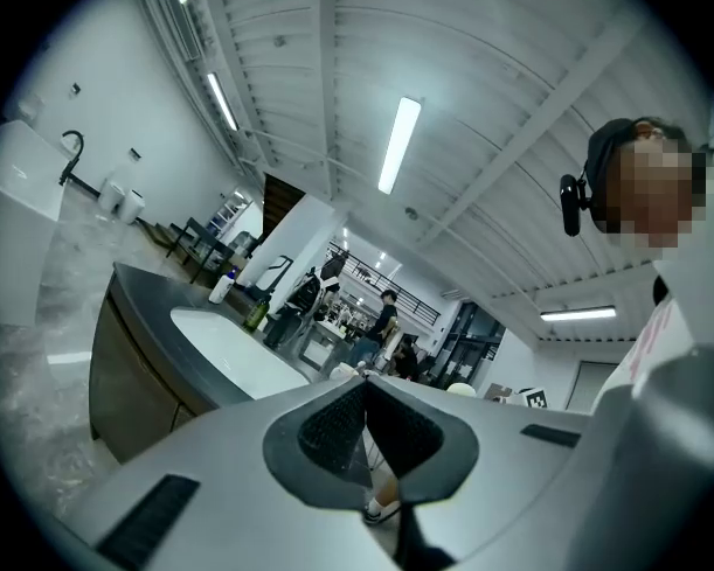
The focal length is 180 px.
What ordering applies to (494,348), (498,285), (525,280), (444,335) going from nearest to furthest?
(525,280) → (498,285) → (494,348) → (444,335)

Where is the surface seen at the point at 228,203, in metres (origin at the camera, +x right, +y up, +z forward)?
(-3.388, 2.156, 3.844)

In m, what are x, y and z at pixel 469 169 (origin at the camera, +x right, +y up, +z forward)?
(1.140, 1.197, 1.431)

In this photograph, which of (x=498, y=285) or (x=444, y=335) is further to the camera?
(x=444, y=335)

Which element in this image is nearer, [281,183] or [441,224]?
[441,224]

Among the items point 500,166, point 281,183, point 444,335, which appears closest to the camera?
point 500,166

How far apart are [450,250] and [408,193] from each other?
47.76 inches

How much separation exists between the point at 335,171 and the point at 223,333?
2.951 meters

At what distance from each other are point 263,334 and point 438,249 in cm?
299.4

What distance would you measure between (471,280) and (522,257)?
4.041 feet

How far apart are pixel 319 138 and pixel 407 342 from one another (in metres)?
4.028

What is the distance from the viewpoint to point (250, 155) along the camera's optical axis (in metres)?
3.171

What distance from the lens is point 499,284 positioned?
255.9 cm

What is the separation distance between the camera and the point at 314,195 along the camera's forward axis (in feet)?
10.413

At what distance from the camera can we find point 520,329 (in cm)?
298.0

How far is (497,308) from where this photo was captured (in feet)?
9.971

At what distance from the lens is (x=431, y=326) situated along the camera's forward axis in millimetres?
5768

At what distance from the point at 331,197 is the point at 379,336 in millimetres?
2557

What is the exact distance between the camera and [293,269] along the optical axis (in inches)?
107.88

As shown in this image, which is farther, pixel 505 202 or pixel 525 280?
pixel 525 280

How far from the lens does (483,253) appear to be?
229.7 centimetres

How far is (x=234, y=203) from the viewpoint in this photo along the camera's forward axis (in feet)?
12.987

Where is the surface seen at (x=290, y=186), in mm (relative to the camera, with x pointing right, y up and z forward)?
(-1488, 2210, 3511)
